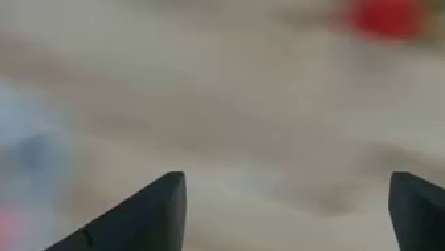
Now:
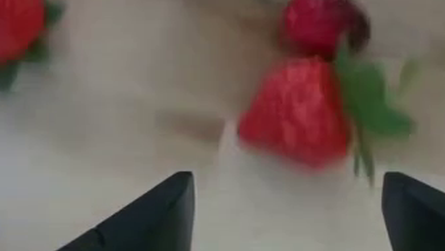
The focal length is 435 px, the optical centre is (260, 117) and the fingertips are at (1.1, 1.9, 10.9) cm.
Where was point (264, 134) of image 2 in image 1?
[352, 20]
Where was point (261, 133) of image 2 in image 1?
[350, 20]
